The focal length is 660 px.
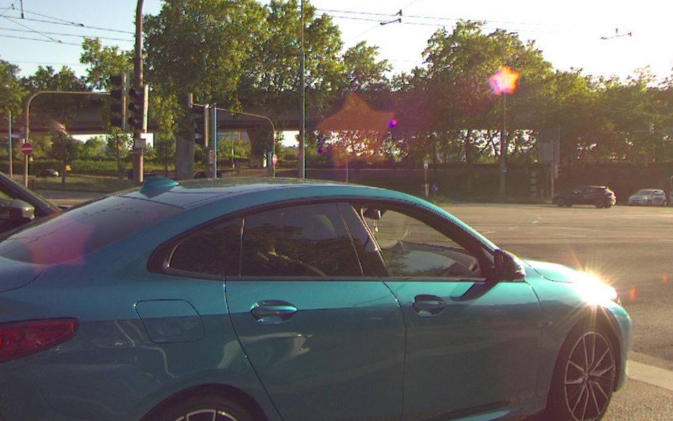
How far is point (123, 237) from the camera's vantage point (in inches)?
98.6

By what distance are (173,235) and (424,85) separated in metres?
77.4

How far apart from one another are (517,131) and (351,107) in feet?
61.5

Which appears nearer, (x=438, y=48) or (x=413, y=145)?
(x=438, y=48)

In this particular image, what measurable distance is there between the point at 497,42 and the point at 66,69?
141 ft

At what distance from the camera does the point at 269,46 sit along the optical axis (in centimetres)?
5281

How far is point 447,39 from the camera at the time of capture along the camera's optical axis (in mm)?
72023

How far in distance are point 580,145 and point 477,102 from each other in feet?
35.5

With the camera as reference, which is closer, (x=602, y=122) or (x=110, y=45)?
(x=110, y=45)

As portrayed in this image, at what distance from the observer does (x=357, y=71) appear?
76.1 metres

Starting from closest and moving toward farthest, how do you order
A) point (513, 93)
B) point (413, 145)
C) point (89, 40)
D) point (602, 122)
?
point (89, 40) → point (602, 122) → point (513, 93) → point (413, 145)

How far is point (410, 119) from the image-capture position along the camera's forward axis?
74.0 metres

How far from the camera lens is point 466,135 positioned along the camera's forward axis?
2760 inches

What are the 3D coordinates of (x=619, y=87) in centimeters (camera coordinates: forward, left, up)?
(7489, -2989, 1284)

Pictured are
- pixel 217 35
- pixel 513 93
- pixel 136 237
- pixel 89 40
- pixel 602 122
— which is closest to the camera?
pixel 136 237

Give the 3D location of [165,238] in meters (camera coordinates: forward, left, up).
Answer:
(2.68, 0.72, -0.12)

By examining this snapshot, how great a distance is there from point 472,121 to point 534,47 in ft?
57.3

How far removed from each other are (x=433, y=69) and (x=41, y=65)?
42552 millimetres

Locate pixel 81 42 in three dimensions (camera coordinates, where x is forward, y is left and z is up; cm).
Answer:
(4964, 2034, 1286)

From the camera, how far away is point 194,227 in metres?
2.60

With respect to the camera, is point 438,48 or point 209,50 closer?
point 209,50

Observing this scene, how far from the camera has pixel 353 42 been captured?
3076 inches

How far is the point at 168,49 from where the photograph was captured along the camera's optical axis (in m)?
46.1
